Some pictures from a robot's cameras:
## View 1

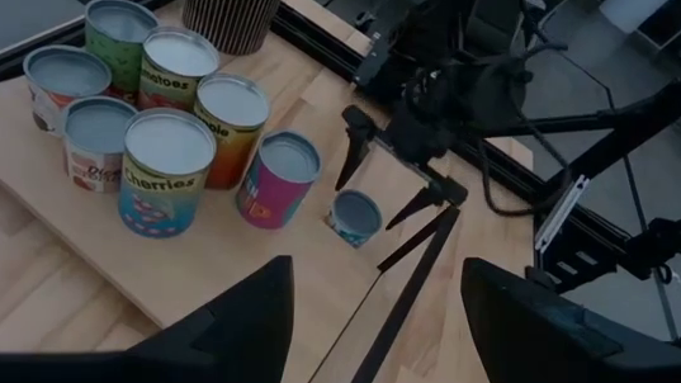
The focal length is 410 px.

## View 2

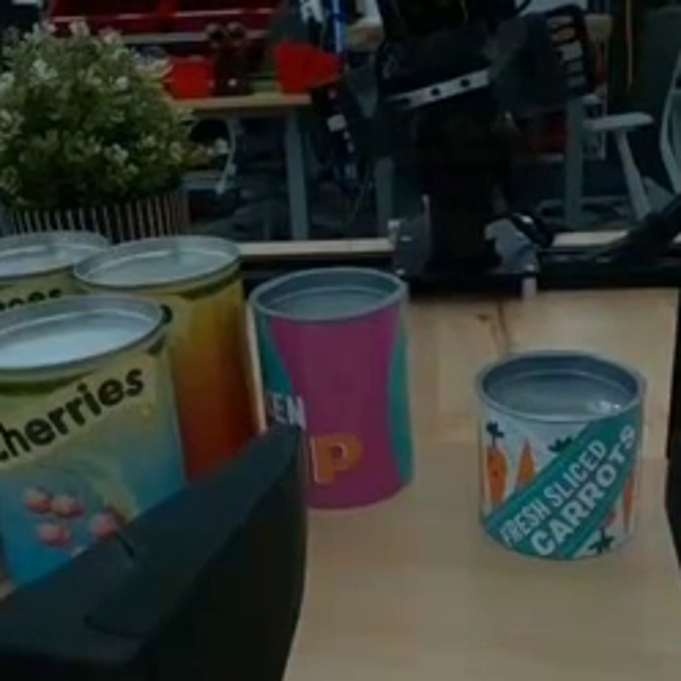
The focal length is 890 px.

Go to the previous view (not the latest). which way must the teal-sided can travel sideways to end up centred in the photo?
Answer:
Right.
